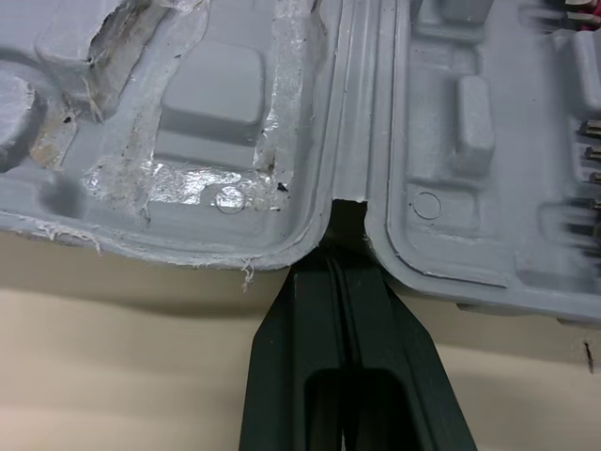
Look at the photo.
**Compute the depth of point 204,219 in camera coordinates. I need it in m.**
0.090

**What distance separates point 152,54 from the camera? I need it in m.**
0.102

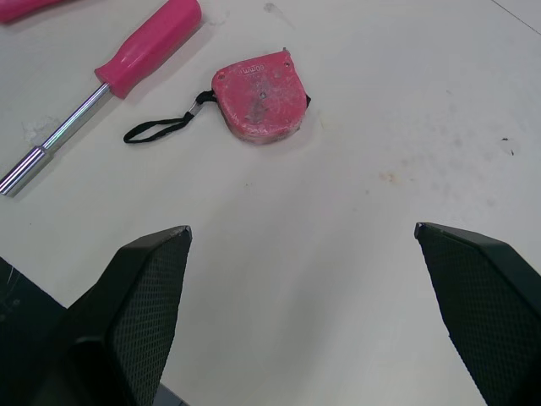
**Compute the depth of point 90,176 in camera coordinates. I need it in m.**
0.209

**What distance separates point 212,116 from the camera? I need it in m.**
0.233

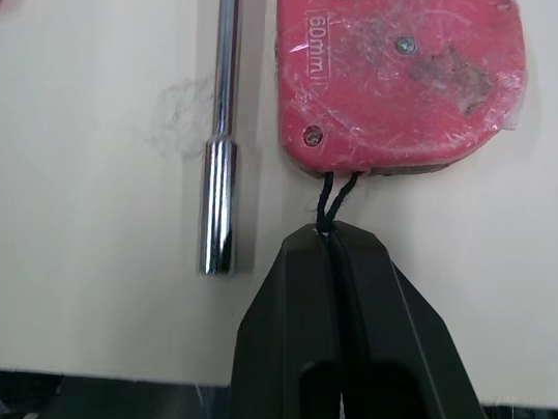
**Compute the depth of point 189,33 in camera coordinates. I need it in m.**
0.121

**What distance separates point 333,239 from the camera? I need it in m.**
0.091

